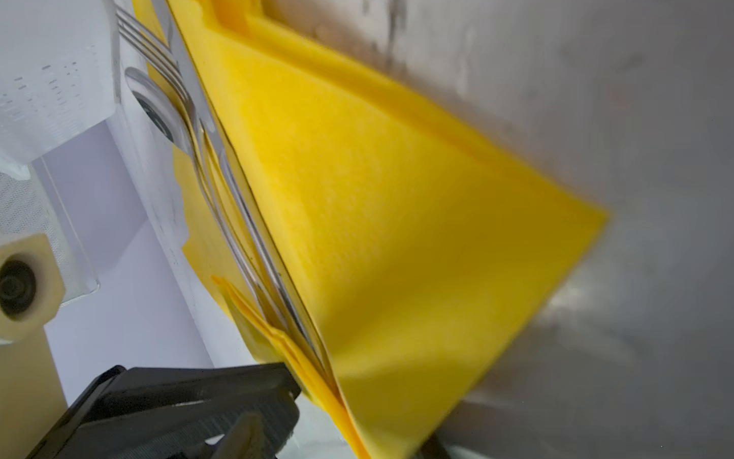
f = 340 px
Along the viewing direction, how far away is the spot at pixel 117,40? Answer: Approx. 0.218 meters
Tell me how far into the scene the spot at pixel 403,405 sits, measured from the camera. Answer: Approx. 0.080 meters
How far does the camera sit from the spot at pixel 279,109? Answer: Approx. 0.063 meters
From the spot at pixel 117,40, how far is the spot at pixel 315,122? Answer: Approx. 0.249 meters
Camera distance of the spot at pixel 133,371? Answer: Approx. 0.142 meters
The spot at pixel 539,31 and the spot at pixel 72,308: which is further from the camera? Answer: The spot at pixel 72,308
